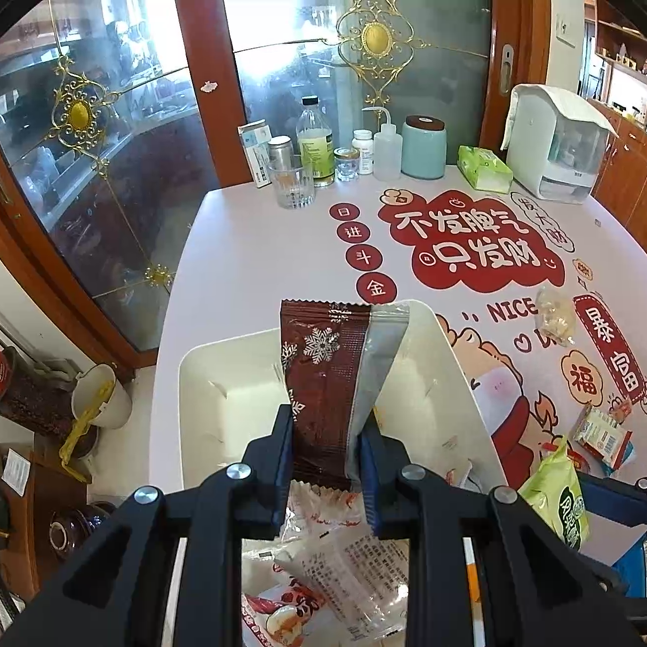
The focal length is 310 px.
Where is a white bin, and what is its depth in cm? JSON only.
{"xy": [232, 389], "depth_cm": 33.0}
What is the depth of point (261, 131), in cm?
53.2
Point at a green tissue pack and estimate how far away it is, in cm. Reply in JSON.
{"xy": [481, 167], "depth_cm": 53.0}
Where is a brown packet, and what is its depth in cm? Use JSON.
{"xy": [337, 349], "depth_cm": 10.9}
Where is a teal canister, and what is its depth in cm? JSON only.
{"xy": [422, 133], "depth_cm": 50.7}
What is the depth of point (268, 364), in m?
0.310
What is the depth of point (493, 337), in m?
0.351
